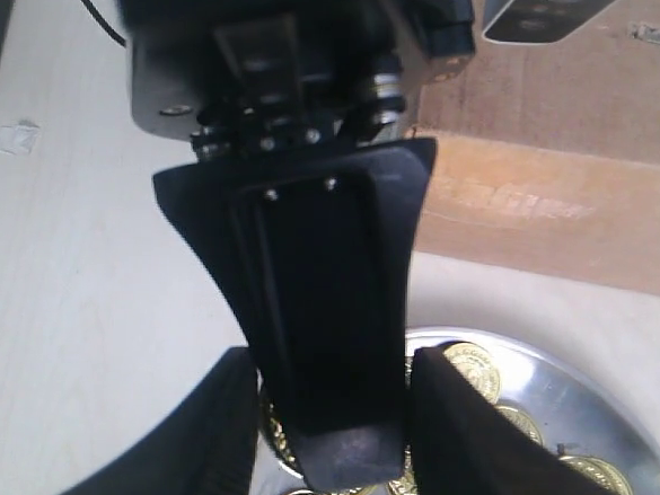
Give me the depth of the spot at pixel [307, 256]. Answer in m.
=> In camera coordinates, the spot at pixel [307, 256] has a depth of 0.084 meters.
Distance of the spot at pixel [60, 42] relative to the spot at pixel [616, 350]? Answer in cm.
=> Taking depth into account, the spot at pixel [616, 350] and the spot at pixel [60, 42] are 37.7 centimeters apart.
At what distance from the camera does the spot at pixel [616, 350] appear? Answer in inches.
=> The range from the camera to the spot at pixel [616, 350] is 10.9 inches.
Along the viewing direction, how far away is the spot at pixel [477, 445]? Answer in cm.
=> The z-distance from the camera to the spot at pixel [477, 445] is 7.9 centimeters.
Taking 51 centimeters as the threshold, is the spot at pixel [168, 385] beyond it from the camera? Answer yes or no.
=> no
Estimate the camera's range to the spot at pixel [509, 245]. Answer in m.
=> The spot at pixel [509, 245] appears at a camera distance of 0.270 meters.
